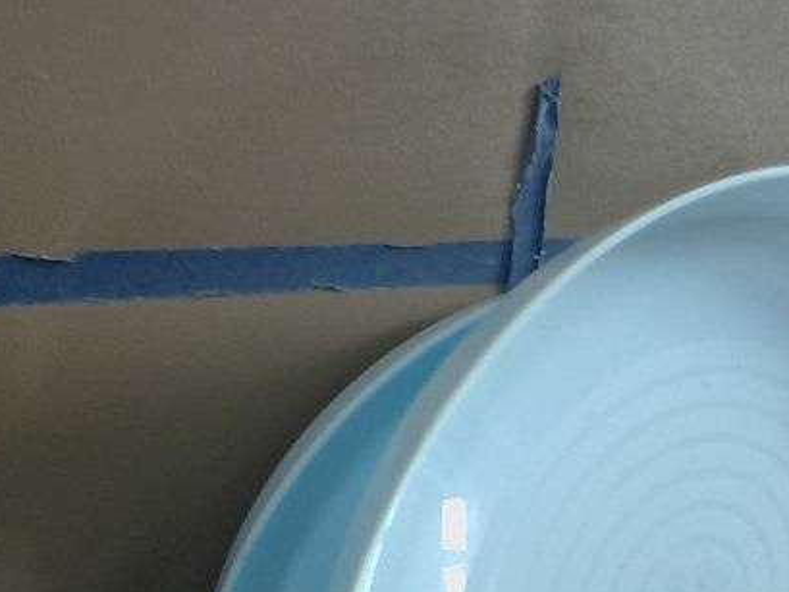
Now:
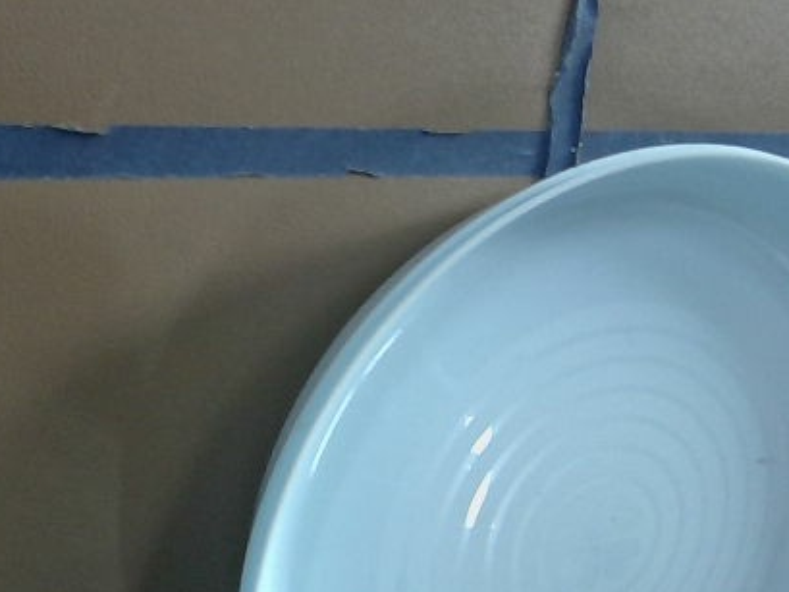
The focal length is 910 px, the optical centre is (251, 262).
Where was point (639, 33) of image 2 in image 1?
[599, 143]
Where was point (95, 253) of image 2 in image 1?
[62, 375]
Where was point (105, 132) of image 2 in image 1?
[72, 258]
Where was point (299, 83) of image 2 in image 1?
[263, 205]
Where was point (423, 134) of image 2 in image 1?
[386, 248]
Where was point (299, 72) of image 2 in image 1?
[263, 194]
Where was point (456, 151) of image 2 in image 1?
[419, 263]
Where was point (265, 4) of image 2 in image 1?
[228, 131]
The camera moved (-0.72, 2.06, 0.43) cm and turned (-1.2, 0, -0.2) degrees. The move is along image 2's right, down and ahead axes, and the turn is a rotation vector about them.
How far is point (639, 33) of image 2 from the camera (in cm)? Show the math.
Same point in image 1: (599, 143)
Lens distortion: small
Corrected for the turn = (599, 143) rotated by (1.2, 0, 0.2) degrees = (600, 125)
Shift in y = 125 − 33 = 92 px
Pixels from centre = 125 − 262 = -137 px
Depth = (focal length × move down − pixels from centre × move ahead) ÷ shift = (910 × 2.06 − (-137) × 0.43) ÷ 92 = (1874.6 − (-58.91)) ÷ 92 = 1933.51 ÷ 92 = 21.0 cm
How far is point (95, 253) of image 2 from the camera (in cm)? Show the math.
Same point in image 1: (62, 375)
Lens distortion: small
Corrected for the turn = (62, 375) rotated by (1.2, 0, 0.2) degrees = (62, 355)
Shift in y = 355 − 253 = 102 px
Pixels from centre = 355 − 262 = 93 px
Depth = (focal length × move down − pixels from centre × move ahead) ÷ shift = (910 × 2.06 − 93 × 0.43) ÷ 102 = (1874.6 − 39.99) ÷ 102 = 1834.61 ÷ 102 = 18.0 cm
